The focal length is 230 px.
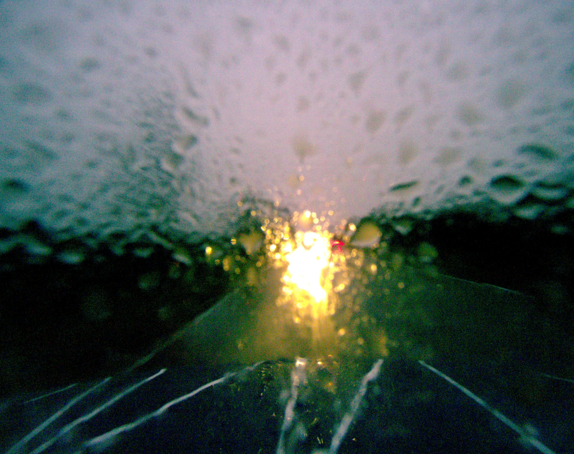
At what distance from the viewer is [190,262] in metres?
13.5

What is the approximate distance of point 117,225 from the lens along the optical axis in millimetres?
9080

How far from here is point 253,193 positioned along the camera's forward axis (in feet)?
92.5

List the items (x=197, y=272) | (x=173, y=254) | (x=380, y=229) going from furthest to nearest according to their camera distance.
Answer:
1. (x=380, y=229)
2. (x=197, y=272)
3. (x=173, y=254)

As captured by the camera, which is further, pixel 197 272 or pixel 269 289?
pixel 197 272

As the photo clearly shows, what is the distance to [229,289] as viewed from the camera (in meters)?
8.58

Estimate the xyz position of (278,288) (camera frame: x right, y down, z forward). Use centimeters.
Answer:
(-27, 219, 809)

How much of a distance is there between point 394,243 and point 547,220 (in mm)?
16042

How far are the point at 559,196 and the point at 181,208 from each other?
1885 centimetres

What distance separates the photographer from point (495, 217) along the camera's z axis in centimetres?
1318

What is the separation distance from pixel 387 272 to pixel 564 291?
575 centimetres

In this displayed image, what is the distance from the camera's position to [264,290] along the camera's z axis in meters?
7.99

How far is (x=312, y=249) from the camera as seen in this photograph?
21.3 metres

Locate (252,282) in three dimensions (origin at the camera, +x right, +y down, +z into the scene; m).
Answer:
(-1.37, 2.32, 9.53)

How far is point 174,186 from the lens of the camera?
1114 cm

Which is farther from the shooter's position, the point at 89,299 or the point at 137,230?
the point at 137,230

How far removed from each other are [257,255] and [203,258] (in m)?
9.43

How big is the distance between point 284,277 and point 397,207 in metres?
28.7

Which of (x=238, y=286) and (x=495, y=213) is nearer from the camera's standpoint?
(x=238, y=286)

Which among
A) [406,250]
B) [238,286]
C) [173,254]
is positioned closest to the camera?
[238,286]

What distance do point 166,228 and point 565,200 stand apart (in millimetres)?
17053

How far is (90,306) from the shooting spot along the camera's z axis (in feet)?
22.6

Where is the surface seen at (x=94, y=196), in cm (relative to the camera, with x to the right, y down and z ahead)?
(-682, -104, 889)
